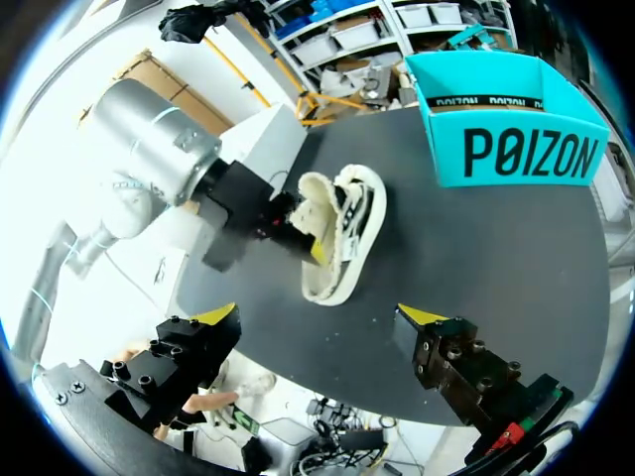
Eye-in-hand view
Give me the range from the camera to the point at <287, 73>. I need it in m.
About 1.606 m

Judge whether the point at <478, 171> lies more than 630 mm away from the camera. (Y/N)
N

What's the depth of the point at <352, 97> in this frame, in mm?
About 1937 mm

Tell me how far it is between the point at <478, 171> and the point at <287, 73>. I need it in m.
About 2.090 m

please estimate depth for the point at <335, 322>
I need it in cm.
About 31.9 cm

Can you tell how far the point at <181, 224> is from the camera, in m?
About 1.319 m

